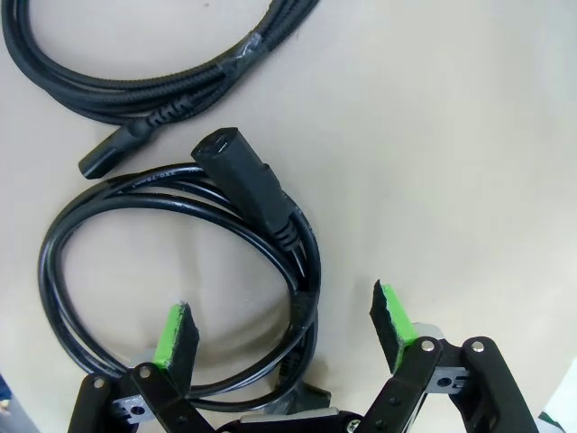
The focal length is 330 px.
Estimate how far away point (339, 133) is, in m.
0.144
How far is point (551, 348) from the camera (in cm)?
23.1
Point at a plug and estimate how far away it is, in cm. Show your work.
Position in the image: (257, 193)
Opposite edges: (234, 205), (272, 172)
Size in pixels = sqrt((272 - 234)**2 + (205 - 172)**2) = 50 px
Actual size ~ 2.0 cm
Depth = focal length * actual size / size in pixels = 330 * 2.0 / 50 = 13.2 cm
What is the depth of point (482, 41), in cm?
13.1
